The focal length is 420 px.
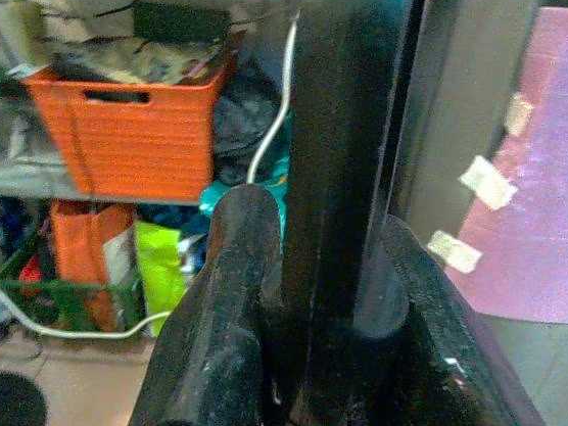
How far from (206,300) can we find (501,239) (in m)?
0.463

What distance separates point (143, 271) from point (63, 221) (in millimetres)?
183

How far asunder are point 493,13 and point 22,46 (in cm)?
88.2

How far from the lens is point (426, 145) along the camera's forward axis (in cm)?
65.7

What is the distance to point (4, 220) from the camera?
916mm

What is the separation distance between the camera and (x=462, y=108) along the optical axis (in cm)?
52.4

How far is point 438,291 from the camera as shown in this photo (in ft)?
0.214

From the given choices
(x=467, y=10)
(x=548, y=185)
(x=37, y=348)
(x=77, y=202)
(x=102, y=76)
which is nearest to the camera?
(x=548, y=185)

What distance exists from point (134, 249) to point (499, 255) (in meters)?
0.701

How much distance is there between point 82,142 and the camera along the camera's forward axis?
66.7 centimetres

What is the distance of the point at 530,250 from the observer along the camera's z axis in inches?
17.96

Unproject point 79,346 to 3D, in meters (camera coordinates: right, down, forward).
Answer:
(-0.492, 0.322, 0.994)

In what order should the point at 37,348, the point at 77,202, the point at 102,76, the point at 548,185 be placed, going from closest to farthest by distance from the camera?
1. the point at 548,185
2. the point at 102,76
3. the point at 77,202
4. the point at 37,348

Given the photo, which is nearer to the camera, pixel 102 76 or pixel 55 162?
pixel 102 76

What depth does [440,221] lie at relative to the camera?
1.866 ft

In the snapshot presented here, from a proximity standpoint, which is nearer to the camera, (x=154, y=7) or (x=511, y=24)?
(x=511, y=24)

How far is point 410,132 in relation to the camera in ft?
2.324

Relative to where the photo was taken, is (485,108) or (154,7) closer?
(485,108)

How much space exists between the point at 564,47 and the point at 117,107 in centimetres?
56.4

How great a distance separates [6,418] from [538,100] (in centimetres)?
105.3

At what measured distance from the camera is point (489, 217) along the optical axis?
1.473 feet

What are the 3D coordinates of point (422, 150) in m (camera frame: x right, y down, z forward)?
(0.223, -0.100, 0.671)

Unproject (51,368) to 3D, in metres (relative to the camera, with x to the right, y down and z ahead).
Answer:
(-0.533, 0.356, 0.947)
